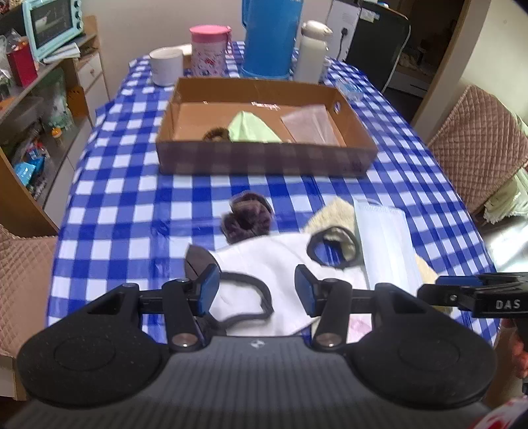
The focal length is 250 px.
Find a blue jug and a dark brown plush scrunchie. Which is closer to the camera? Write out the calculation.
Blue jug: pixel (270, 36), depth ≈ 46.3 cm
Dark brown plush scrunchie: pixel (247, 218), depth ≈ 29.1 cm
Comparison: 29.1 < 46.3
Answer: dark brown plush scrunchie
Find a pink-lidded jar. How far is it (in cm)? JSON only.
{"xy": [209, 46], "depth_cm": 46.9}
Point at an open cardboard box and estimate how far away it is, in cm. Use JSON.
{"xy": [264, 158], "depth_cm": 34.7}
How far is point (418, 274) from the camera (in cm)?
25.5
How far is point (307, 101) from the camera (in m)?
0.497
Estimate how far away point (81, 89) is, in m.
0.810
